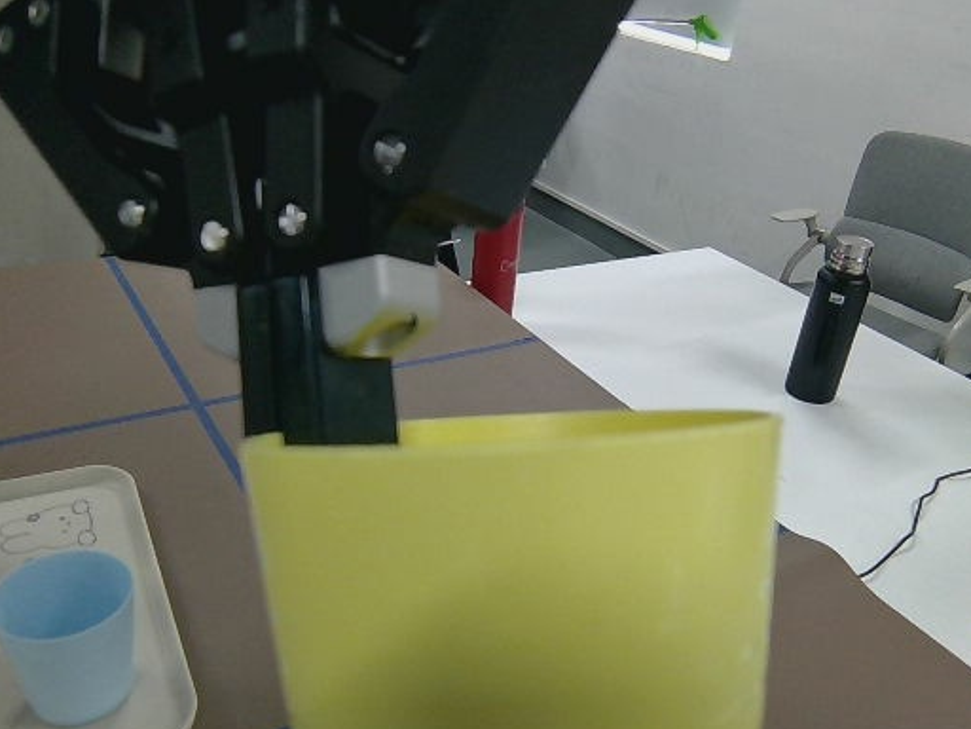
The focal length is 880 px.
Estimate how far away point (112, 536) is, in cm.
67.6
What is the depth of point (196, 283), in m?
0.149
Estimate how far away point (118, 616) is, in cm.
50.2
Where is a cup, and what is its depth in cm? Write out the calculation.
Pixel: (61, 619)
Edge pixels: (61, 553), (61, 724)
Span in the image = 724 - 553 = 171 px
Actual span: about 10.1 cm
Depth = focal length * actual span / span in the image = 880 * 10.1 / 171 = 52.0 cm
